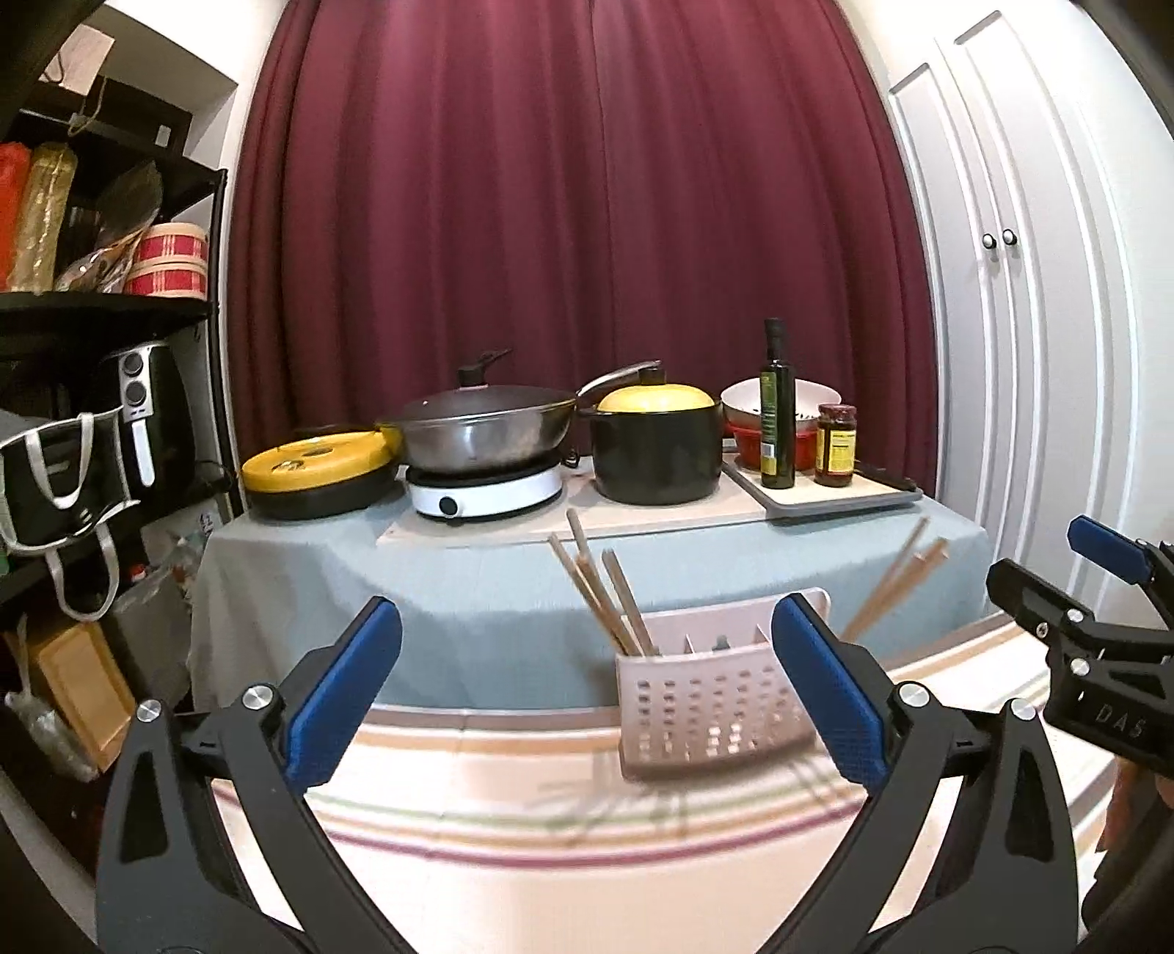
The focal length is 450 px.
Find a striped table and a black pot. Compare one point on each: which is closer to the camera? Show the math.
Striped table: at (588, 845), depth ≈ 26.9 cm
Black pot: at (657, 448), depth ≈ 67.1 cm
Depths: 26.9 < 67.1
Answer: striped table
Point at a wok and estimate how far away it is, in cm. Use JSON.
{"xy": [489, 434], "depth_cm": 61.2}
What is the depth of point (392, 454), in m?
0.724
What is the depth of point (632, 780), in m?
0.336
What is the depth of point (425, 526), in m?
0.664
